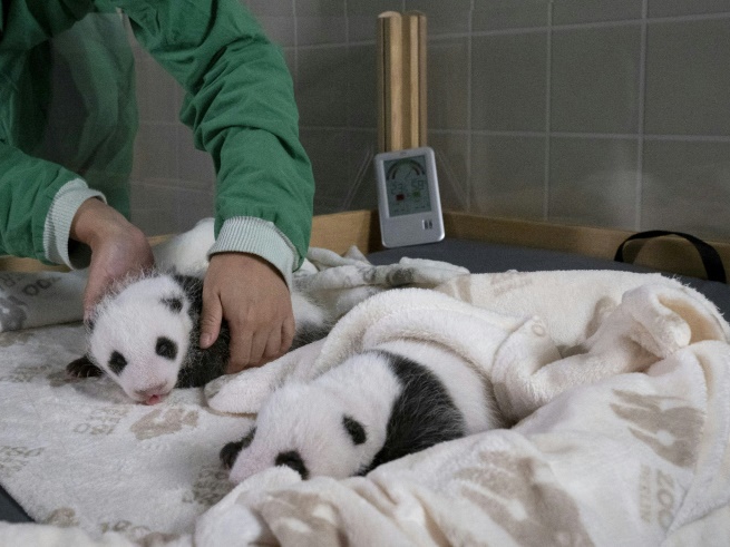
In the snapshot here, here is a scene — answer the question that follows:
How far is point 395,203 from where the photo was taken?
1685mm

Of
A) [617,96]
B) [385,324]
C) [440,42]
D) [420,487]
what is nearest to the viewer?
[420,487]

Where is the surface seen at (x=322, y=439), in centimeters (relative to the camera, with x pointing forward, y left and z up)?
(60, 3, -12)

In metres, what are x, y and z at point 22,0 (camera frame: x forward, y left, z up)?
(1.16, 0.48, 0.38)

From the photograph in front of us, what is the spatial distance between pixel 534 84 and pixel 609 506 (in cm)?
120

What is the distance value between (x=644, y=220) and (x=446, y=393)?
2.88ft

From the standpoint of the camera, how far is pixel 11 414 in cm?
80

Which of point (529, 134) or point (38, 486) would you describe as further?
point (529, 134)

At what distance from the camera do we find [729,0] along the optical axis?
1.29 meters

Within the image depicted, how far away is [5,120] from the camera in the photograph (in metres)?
1.31

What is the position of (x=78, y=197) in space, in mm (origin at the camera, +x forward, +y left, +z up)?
(1015, 351, 93)

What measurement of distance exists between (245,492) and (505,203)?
48.3 inches

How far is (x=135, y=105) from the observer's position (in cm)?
151

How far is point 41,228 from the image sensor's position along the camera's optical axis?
1010mm

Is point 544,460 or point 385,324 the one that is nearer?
point 544,460

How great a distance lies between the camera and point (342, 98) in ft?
6.01

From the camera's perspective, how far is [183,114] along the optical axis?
1.19 meters

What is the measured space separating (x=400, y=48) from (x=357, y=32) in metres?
0.16

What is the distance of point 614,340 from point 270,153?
1.65ft

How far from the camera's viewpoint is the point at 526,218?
1.63 metres

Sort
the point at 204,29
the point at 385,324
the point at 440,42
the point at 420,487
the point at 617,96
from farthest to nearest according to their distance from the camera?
the point at 440,42
the point at 617,96
the point at 204,29
the point at 385,324
the point at 420,487

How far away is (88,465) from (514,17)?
48.5 inches

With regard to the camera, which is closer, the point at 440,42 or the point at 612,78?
the point at 612,78
